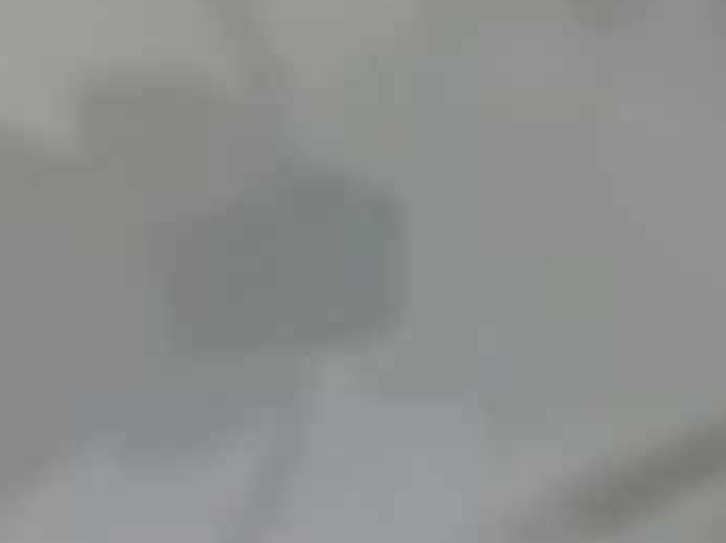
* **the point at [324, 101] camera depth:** 210 millimetres
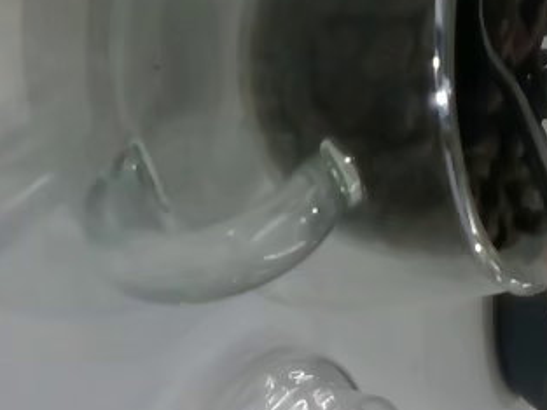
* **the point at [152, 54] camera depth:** 233 millimetres
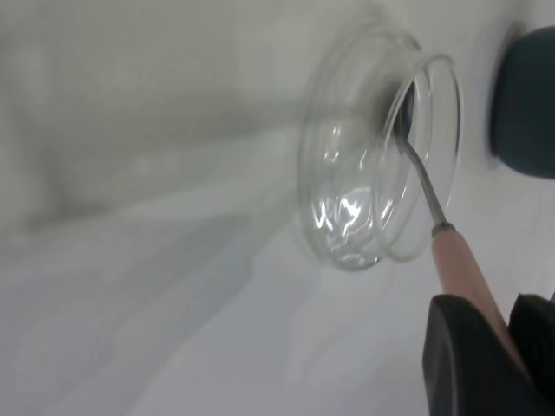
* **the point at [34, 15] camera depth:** 100 millimetres
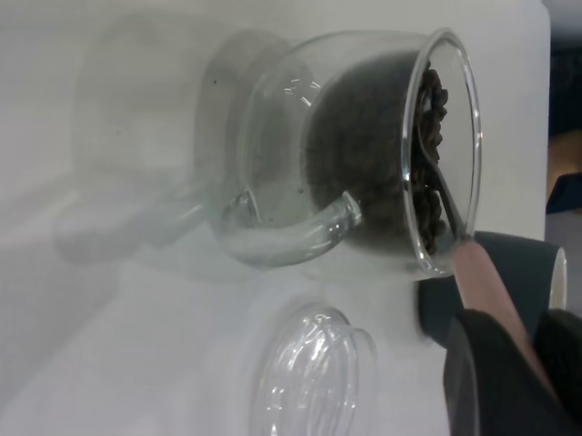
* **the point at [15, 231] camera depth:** 156 millimetres
